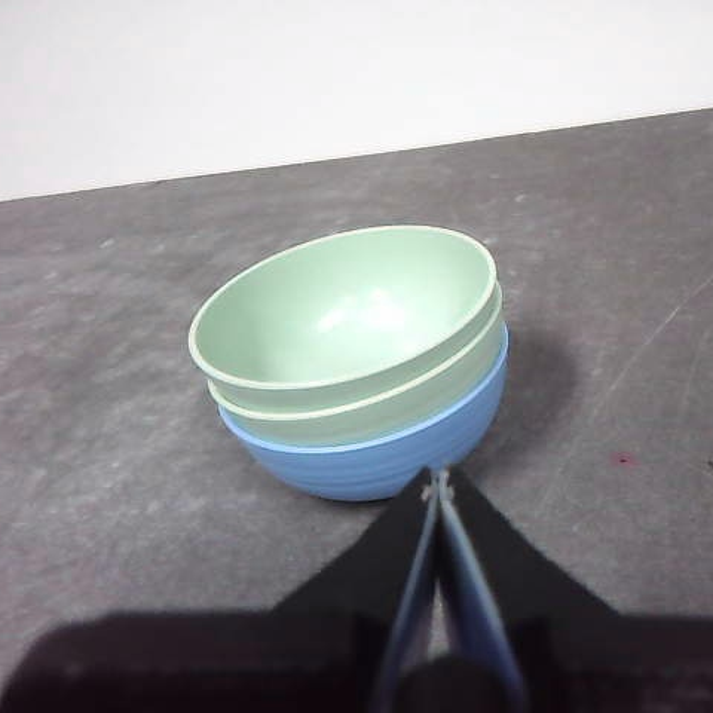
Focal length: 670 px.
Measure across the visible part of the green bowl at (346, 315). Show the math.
Real span ≈ 12.7 cm
Edge pixels: (198, 366), (494, 267)
Span in the image = sqrt((494 - 198)^2 + (366 - 267)^2) = 312 px
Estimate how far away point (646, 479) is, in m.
0.291
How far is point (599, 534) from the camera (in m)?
0.272
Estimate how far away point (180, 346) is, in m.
0.469
